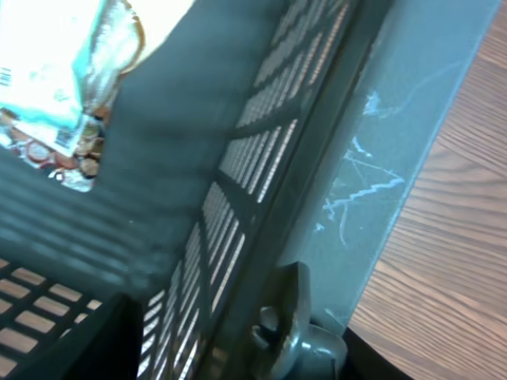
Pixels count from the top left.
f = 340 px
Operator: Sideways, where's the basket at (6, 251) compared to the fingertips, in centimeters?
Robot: 18.7 cm left
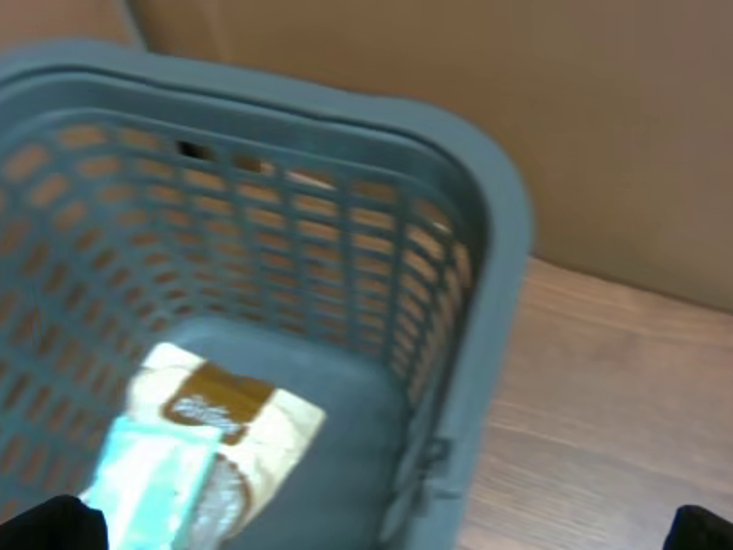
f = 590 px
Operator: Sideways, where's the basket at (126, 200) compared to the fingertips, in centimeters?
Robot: 16.3 cm left
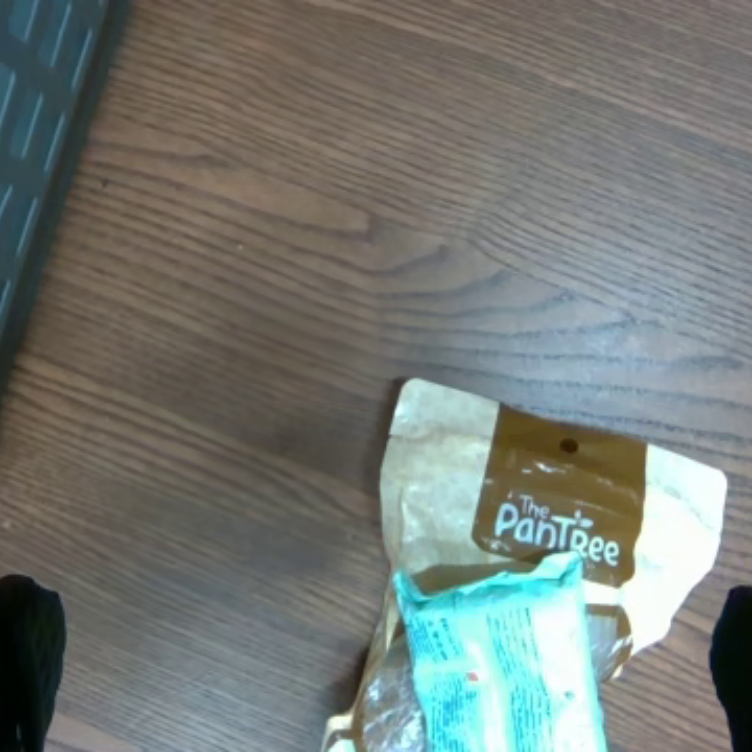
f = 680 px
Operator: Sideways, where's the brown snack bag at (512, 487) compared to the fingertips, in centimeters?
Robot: 5.7 cm right
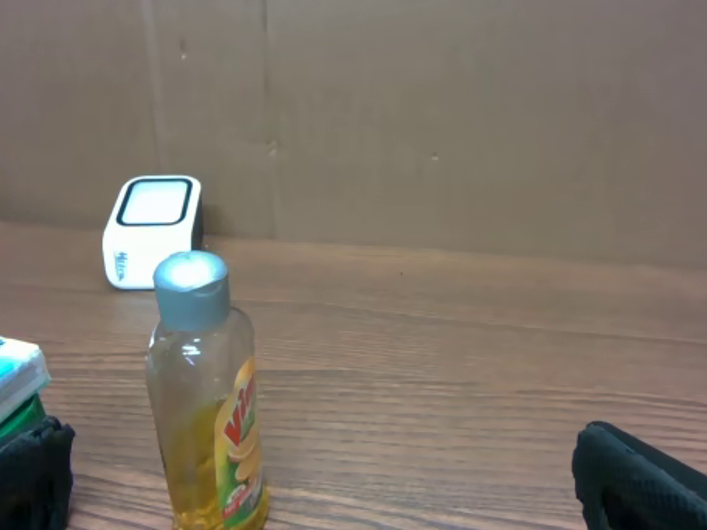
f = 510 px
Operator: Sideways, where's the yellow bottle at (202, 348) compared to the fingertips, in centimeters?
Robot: 5.7 cm left
